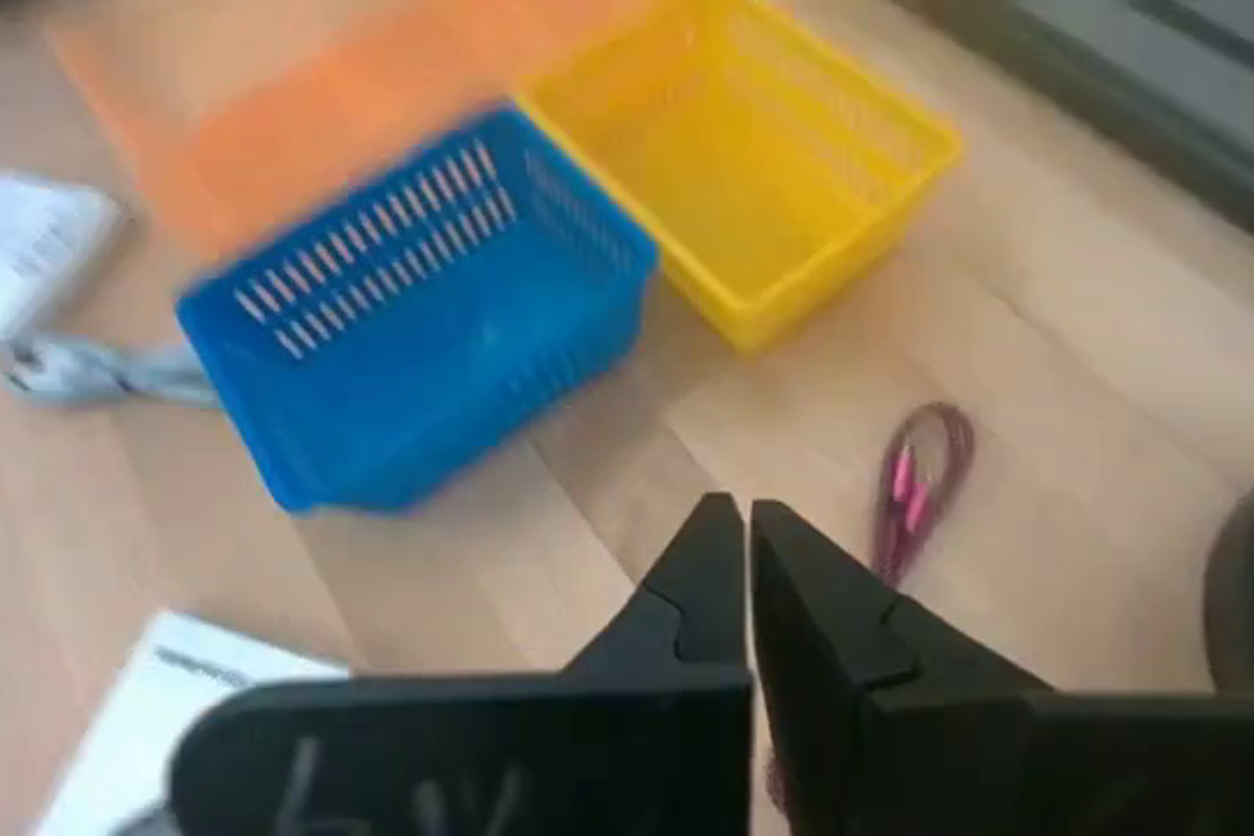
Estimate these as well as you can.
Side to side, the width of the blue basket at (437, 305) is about 152 millimeters.
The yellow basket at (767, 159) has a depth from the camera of 352 millimeters.
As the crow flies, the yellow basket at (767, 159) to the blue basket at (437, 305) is 166 millimeters.
